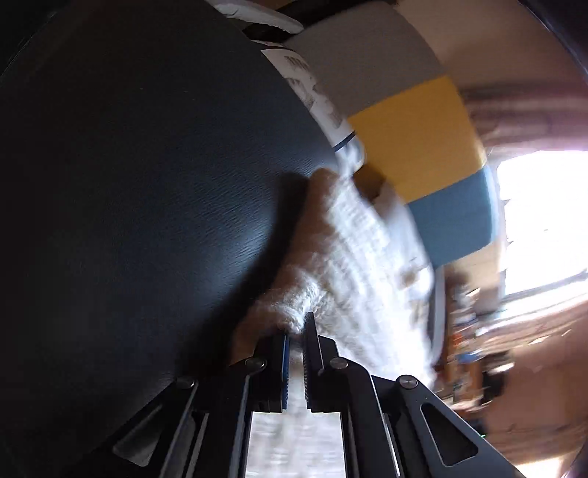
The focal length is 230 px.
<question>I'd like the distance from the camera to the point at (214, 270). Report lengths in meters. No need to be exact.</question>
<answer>about 0.13 m</answer>
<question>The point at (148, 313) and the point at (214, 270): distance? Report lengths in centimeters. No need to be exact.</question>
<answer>about 5 cm</answer>
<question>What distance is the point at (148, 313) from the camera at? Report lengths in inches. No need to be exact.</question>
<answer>about 4 in</answer>
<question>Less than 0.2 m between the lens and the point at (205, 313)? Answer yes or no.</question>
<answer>yes</answer>
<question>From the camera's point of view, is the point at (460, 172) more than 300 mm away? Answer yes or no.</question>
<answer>yes</answer>
